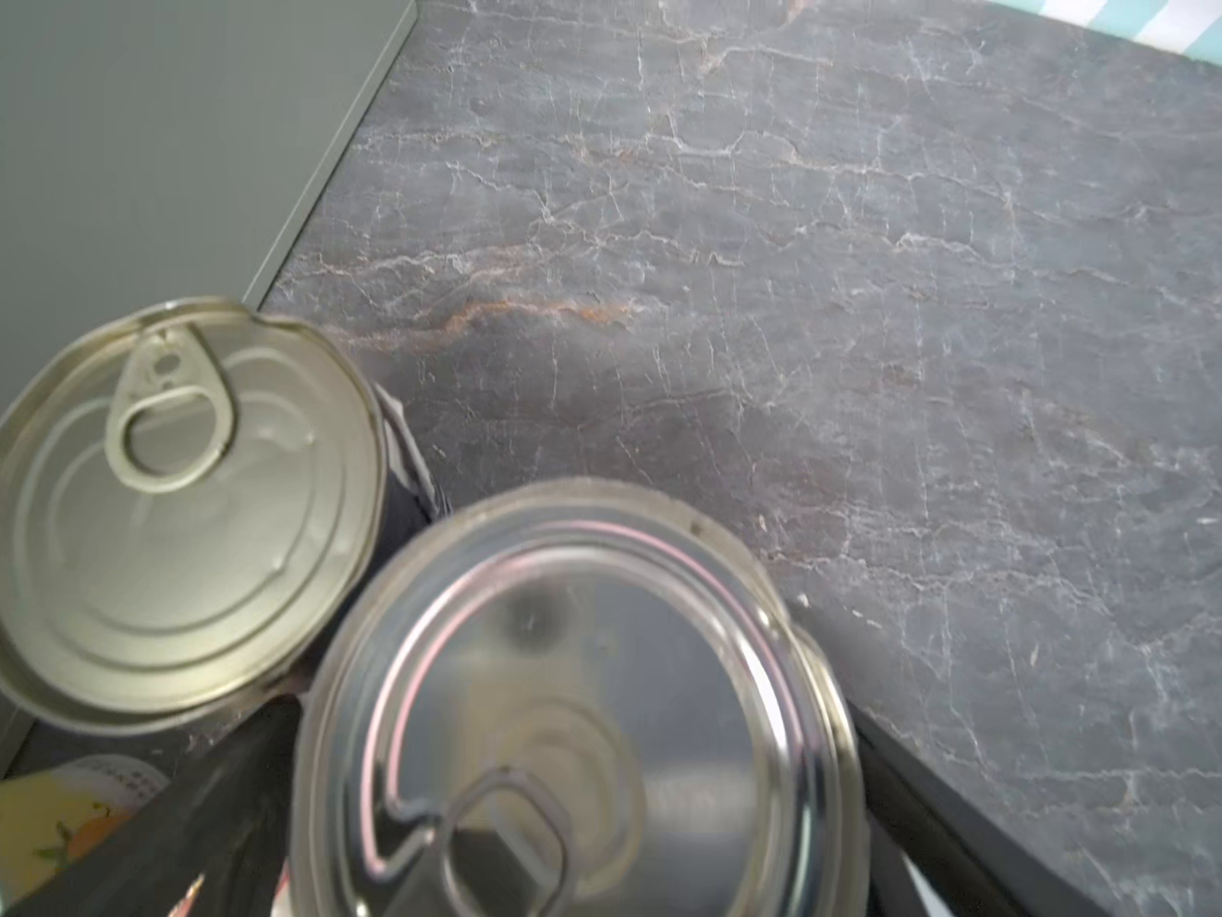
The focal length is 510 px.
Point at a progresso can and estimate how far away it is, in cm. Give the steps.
Location: (200, 482)
Edges: (28, 386), (310, 649)
Apparent size = √((310 − 28)² + (649 − 386)²) = 386 px
Real size ≈ 7.3 cm
Depth = focal length × real size / apparent size = 510 × 7.3 / 386 = 9.6 cm
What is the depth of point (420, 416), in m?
0.213
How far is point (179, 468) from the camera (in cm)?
9.5
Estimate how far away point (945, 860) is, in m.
0.063
